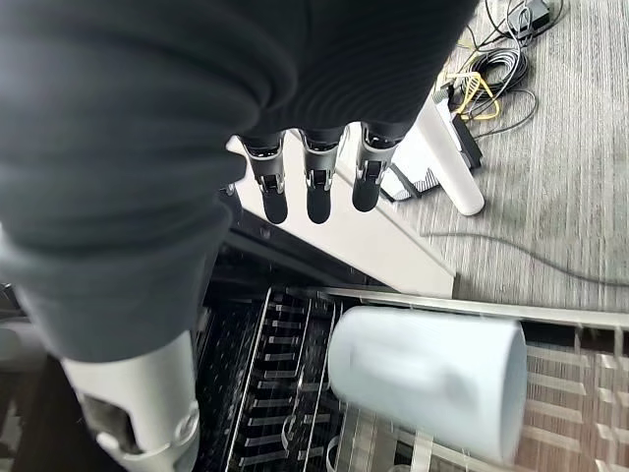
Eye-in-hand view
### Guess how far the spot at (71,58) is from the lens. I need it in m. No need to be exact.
0.05

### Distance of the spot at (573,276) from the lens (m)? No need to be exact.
0.64

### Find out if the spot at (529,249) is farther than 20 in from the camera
yes

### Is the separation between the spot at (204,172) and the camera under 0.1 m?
yes

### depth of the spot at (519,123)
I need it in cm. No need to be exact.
80

